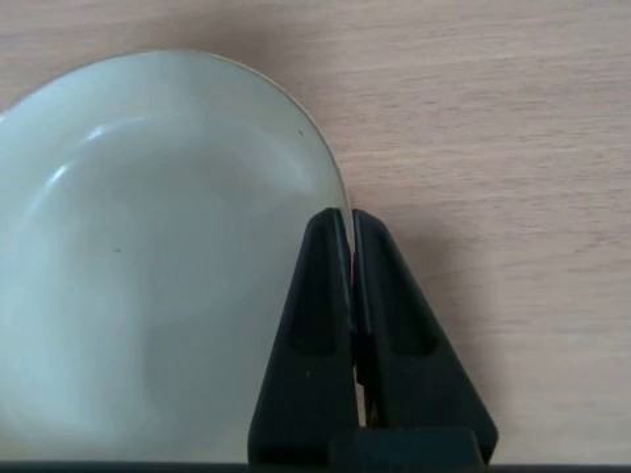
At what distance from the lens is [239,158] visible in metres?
0.150

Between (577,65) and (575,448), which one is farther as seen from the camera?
(577,65)

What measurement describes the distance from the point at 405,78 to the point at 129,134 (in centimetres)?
10.9

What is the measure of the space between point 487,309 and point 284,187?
7.7cm

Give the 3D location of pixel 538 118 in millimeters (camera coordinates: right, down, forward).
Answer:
(83, -44, 159)

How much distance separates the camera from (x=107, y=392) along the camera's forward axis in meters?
0.146

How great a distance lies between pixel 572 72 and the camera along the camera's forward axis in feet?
0.538

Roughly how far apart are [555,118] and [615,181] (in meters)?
0.031

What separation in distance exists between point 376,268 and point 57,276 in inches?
4.77

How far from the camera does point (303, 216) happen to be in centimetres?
14.3

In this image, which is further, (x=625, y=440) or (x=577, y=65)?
(x=577, y=65)

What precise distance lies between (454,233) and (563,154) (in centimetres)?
5.0

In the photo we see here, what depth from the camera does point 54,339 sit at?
0.149 meters

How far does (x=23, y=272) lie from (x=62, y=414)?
52 millimetres

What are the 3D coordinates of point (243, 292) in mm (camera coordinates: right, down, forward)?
(-25, 19, 147)

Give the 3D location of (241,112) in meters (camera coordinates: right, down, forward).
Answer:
(-0.025, -0.042, 0.146)

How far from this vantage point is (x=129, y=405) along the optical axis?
144 millimetres

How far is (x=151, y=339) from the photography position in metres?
0.150

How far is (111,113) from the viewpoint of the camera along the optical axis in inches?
6.06

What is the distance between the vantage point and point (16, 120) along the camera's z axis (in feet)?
0.483
